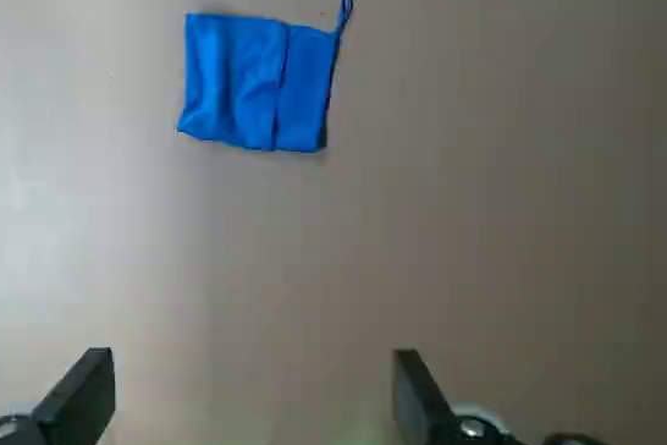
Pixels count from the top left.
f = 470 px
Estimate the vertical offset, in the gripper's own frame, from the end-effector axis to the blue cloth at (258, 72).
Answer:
up: 14.2 centimetres
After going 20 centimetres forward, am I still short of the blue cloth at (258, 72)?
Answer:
yes
